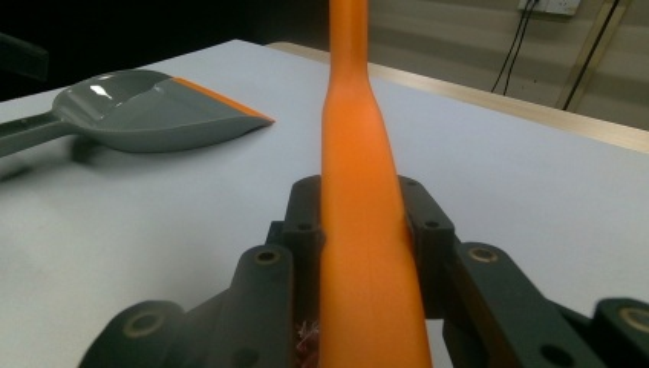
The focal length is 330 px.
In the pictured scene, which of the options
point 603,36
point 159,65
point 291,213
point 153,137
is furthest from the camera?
point 603,36

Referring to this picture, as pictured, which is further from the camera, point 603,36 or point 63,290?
point 603,36

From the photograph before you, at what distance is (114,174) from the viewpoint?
0.26 metres

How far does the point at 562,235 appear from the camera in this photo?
20.6cm

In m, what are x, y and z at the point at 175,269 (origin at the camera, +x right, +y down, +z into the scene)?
(-0.084, 0.048, 0.187)

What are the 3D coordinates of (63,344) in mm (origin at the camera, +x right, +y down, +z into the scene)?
(-121, 75, 153)

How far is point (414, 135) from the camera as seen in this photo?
0.998ft

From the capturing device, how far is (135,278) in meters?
0.18

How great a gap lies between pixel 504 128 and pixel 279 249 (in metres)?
0.31

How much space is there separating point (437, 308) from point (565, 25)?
1.39m

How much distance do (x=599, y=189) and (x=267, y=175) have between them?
246 millimetres

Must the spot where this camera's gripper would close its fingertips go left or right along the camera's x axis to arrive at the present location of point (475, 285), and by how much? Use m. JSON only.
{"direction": "right", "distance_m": 0.019}

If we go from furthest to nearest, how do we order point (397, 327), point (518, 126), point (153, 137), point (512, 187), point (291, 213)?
point (518, 126) → point (153, 137) → point (512, 187) → point (291, 213) → point (397, 327)

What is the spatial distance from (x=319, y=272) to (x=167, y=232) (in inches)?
6.47

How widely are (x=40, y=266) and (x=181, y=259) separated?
0.08m

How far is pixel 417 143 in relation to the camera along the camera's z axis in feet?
0.97

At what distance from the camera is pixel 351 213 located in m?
0.08

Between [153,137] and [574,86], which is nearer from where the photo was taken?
[153,137]

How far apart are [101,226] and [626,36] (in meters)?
1.44

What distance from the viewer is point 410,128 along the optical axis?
1.038 ft

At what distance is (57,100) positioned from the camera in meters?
0.28

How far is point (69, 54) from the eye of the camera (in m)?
0.59

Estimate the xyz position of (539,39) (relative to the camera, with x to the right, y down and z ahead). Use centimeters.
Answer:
(74.8, -49.9, 114.4)

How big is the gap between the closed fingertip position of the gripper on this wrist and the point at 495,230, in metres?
0.14

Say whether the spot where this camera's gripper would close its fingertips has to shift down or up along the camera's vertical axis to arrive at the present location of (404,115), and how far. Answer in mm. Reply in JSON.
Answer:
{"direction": "up", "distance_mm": 74}

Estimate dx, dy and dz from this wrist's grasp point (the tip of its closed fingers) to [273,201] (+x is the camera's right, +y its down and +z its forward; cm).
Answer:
(-4.4, 0.6, 12.1)

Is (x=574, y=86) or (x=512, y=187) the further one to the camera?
(x=574, y=86)
